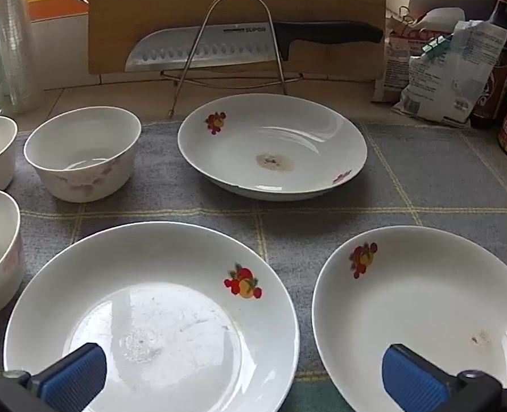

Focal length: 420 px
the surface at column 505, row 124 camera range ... 19.0 inches
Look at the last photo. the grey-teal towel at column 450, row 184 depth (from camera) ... 16.4 inches
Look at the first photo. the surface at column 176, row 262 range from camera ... 11.5 inches
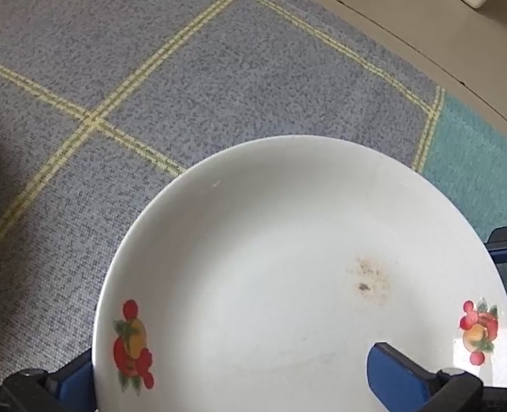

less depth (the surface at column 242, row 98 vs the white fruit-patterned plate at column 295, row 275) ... The white fruit-patterned plate at column 295, row 275
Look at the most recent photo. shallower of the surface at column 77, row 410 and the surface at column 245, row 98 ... The surface at column 77, row 410
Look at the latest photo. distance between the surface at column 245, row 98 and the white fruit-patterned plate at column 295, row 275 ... 3.9 inches
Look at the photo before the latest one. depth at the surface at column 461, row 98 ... 19.1 inches
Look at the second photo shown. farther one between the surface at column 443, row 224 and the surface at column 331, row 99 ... The surface at column 331, row 99
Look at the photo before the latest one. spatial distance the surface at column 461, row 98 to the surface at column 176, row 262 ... 16.3 inches
